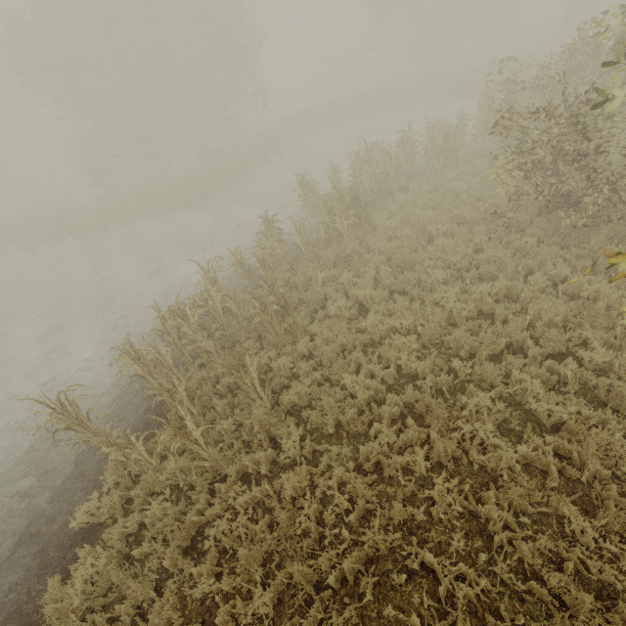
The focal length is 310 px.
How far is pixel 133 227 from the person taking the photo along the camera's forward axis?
2122 cm

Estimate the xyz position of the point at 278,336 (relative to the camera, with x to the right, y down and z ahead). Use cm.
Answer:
(-82, 56, 735)

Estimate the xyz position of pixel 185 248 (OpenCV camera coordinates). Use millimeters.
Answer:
(-6315, -3169, 15484)

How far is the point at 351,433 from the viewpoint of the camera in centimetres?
567

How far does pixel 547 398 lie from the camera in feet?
15.9

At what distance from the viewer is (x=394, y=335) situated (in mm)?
6926

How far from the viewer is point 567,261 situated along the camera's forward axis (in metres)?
7.25

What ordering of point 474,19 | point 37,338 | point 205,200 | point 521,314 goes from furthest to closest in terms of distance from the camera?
1. point 474,19
2. point 205,200
3. point 37,338
4. point 521,314

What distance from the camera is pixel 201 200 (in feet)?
70.9

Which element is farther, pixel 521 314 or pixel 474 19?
pixel 474 19

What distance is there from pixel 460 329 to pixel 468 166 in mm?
8883

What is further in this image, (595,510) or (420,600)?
(595,510)

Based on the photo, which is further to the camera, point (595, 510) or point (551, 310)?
point (551, 310)

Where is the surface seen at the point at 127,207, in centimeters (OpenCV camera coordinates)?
(-1276, -724, 2155)

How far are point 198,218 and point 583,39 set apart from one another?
710 inches

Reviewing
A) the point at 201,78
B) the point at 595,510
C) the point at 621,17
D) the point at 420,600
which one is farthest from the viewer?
the point at 201,78

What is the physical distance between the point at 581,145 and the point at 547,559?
7609 millimetres

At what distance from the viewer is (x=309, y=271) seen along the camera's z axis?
28.0 ft

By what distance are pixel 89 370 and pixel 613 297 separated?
13.2 metres

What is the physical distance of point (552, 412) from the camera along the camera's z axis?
16.2 feet

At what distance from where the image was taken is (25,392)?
980 cm

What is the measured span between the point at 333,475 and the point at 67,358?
410 inches

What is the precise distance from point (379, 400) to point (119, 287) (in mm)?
13171
